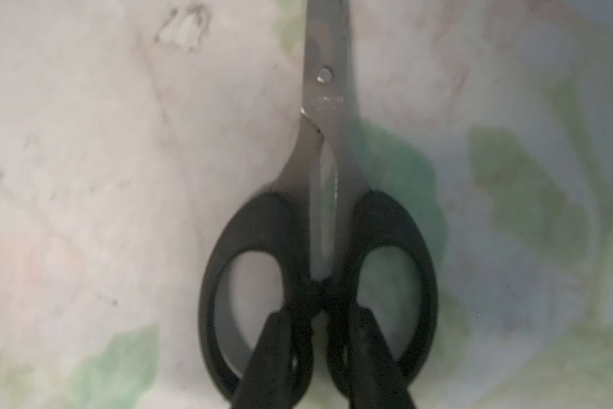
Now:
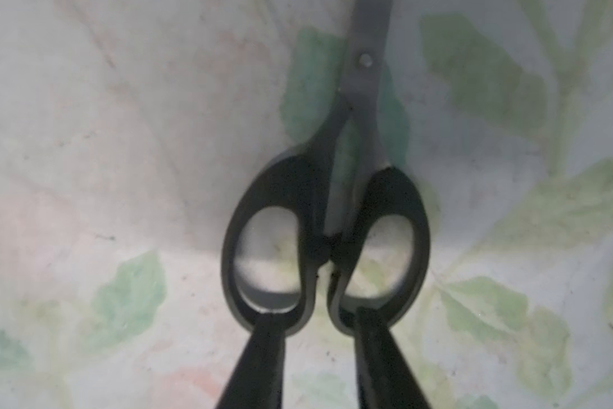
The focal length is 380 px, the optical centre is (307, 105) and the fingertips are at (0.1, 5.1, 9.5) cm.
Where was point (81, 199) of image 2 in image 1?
[95, 253]
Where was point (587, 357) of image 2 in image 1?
out of view
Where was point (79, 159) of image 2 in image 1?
[105, 209]
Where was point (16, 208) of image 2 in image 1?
[24, 249]
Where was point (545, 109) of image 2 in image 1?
[586, 243]
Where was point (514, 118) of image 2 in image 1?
[555, 247]
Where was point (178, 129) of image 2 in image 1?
[214, 195]
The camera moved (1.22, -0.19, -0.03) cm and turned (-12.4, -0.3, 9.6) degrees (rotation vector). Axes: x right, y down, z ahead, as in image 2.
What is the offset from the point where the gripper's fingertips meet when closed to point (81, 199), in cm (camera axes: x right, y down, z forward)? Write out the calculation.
Same point in image 1: (95, 253)
Lens distortion: small
Corrected for the turn = (95, 253) rotated by (12.4, 0.3, -9.6) degrees = (130, 195)
Shift in x = 130 - 81 = 49 px
Pixels from centre = 130 - 307 = -177 px
Depth = (focal length × move right - pixels from centre × move ahead) / shift = (380 × 1.22 - (-177) × (-0.03)) / 49 = (463.6 - 5.31) / 49 = 458.29 / 49 = 9.4 cm
Right of the camera = (x - centre x) × depth / focal length = (81 - 307) × 9.4 / 380 = -5.6 cm
Down from the camera = (y - centre y) × depth / focal length = (199 - 105) × 9.4 / 380 = 2.3 cm
Offset = (right, down, depth) - fingertips = (-5.6, 2.3, 9.4) - (0.1, 5.1, 9.5) = (-5.7, -2.8, -0.1) cm
Is that point where the fingertips would close? no
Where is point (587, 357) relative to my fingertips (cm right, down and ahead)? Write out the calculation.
Same point in image 1: out of view, so can't triangulate
Estimated depth ≈ 13.9 cm
Right of the camera ≈ 10.3 cm
Down from the camera ≈ 8.6 cm
Offset = (right, down, depth) - fingertips = (10.3, 8.6, 13.9) - (0.1, 5.1, 9.5) = (10.2, 3.5, 4.4) cm
Is that point where the fingertips would close? no
